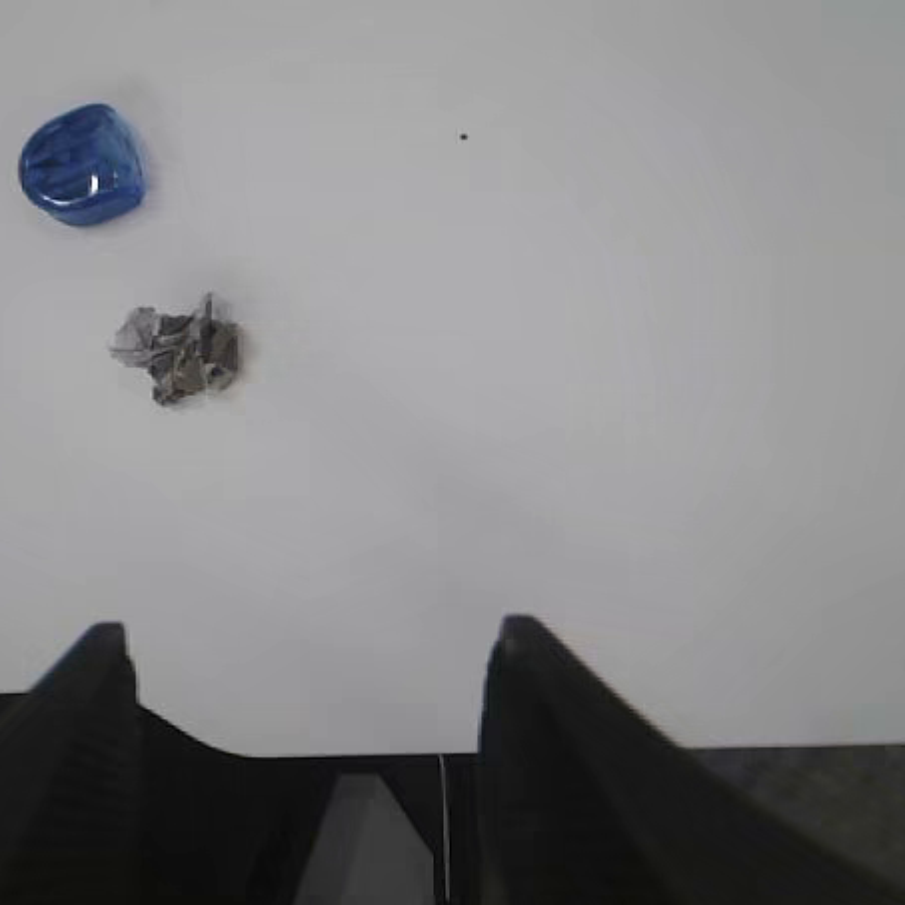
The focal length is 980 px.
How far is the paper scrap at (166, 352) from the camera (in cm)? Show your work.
True span ~ 4.0 cm
Edges: (127, 365), (239, 329)
Span in pixels = sqrt((239 - 127)**2 + (365 - 329)**2) = 118 px
Depth = focal length * true span / span in pixels = 980 * 4.0 / 118 = 33.2 cm
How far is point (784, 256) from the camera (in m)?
0.319
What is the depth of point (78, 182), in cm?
34.4
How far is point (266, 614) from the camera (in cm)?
33.8
